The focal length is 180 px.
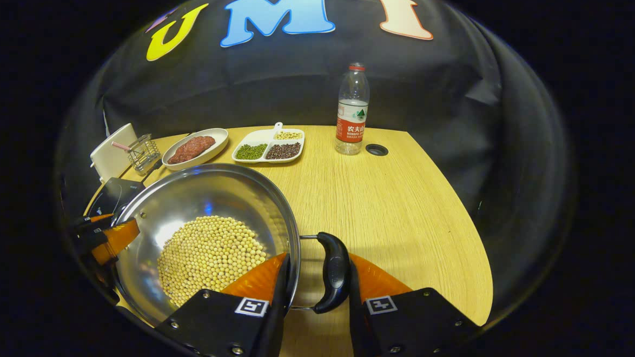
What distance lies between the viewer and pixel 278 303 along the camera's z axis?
0.067m

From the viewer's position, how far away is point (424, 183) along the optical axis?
0.967 feet

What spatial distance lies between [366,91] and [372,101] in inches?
7.42

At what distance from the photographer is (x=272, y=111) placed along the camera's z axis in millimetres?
504

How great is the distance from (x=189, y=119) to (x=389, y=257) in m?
0.771

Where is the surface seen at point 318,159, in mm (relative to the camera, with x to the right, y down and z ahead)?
(2, -45, 365)

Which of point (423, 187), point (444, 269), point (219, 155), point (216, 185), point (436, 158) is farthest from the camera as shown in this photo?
point (436, 158)

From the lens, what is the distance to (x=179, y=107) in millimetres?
469

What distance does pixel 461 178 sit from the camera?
0.469 metres

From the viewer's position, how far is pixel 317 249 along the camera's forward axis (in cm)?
19.9

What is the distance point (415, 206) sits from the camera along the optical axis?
247 mm

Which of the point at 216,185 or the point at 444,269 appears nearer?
the point at 444,269

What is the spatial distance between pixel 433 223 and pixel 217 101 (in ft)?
2.271

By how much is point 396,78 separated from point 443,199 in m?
0.399

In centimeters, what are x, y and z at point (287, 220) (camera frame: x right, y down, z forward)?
(-2.7, 4.3, 15.2)

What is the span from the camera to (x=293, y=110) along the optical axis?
500 mm

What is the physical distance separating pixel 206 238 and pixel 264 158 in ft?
0.708

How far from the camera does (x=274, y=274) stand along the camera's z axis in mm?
97

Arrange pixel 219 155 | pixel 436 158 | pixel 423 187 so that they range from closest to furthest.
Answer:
pixel 423 187
pixel 219 155
pixel 436 158

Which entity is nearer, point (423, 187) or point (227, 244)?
point (227, 244)

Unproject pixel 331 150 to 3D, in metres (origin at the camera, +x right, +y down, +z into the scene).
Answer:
(0.034, -0.075, 0.400)

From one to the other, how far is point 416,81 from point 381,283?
1.855 ft

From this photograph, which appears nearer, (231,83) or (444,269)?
(444,269)
